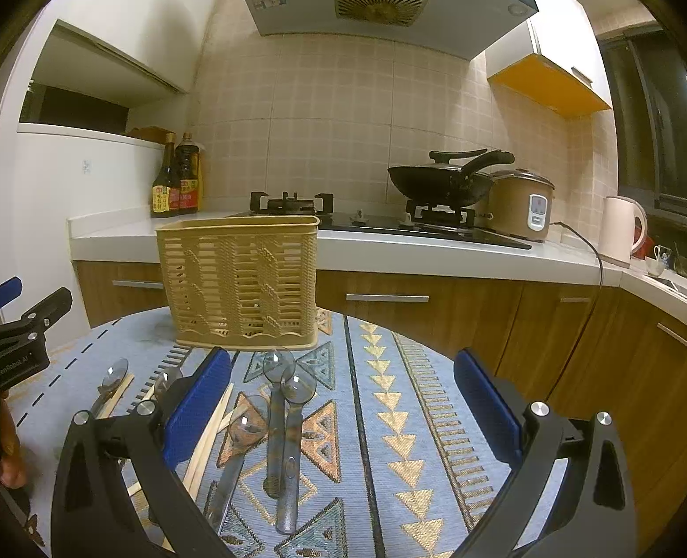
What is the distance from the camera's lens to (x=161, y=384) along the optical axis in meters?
0.212

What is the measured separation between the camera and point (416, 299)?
45.4cm

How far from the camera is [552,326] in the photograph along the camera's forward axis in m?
0.515

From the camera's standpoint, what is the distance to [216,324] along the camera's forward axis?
0.935 ft

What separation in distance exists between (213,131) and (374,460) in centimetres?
111.4

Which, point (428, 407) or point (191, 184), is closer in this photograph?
point (428, 407)

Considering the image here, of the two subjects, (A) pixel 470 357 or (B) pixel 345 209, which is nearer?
(A) pixel 470 357

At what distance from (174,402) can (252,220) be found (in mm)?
278

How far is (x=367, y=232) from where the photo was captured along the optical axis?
496 mm

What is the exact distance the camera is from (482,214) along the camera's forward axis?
0.930 meters

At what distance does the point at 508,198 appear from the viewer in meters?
0.794

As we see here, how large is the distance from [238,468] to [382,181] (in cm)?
97.6

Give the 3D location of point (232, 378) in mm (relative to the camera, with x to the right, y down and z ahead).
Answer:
(-114, 103, 249)

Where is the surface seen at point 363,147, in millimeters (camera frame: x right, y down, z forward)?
(72, -483, 916)

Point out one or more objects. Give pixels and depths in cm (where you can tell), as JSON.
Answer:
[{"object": "kettle", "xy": [619, 229]}, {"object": "tan slatted utensil basket", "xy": [240, 281], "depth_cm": 27.0}, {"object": "black wok", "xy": [443, 180], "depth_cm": 60.6}, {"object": "rice cooker", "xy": [522, 202], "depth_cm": 75.3}, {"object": "blue patterned tablecloth", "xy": [416, 430], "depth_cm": 19.7}]

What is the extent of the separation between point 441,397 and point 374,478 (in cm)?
11.4

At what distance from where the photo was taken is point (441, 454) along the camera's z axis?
0.561 feet

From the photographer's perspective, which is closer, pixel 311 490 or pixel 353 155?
pixel 311 490
